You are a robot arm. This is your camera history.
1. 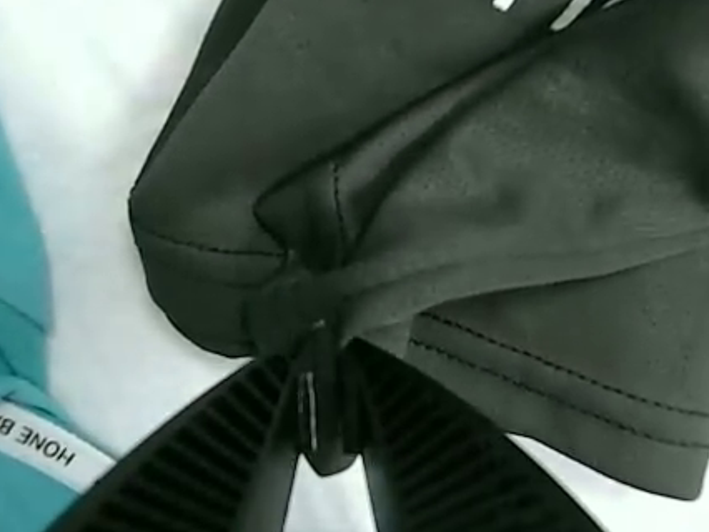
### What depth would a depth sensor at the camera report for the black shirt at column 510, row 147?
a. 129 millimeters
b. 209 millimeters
a

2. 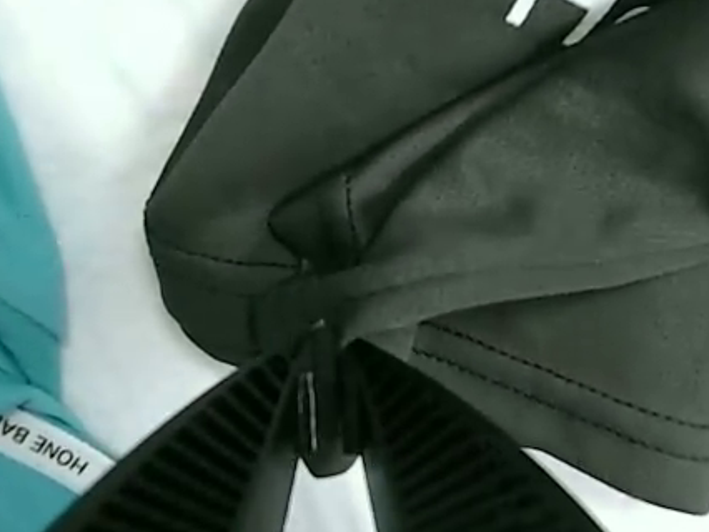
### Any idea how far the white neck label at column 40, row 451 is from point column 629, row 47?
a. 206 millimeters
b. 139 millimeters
b

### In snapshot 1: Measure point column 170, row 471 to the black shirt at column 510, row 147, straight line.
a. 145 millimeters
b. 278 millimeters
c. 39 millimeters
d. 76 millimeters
d

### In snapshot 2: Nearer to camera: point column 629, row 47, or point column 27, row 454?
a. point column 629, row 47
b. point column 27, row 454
a

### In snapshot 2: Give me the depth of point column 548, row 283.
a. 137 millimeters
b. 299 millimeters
a

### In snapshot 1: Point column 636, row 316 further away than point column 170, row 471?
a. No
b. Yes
b

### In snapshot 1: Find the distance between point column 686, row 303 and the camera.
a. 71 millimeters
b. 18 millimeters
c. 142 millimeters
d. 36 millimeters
c

